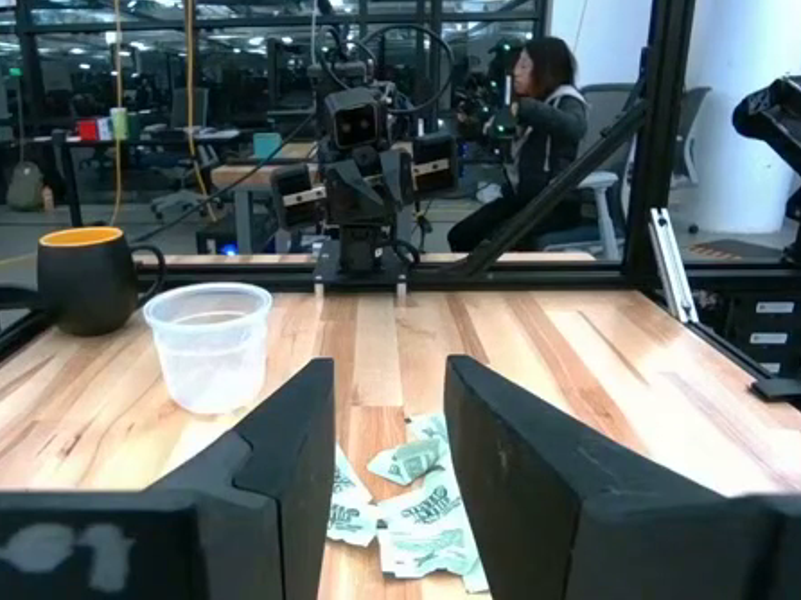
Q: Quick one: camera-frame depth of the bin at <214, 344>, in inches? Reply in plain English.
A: Looking through the camera, the bin at <214, 344> is about 17.8 inches away.
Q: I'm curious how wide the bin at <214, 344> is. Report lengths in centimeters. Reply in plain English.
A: The span of the bin at <214, 344> from edge to edge is 8.8 centimeters.
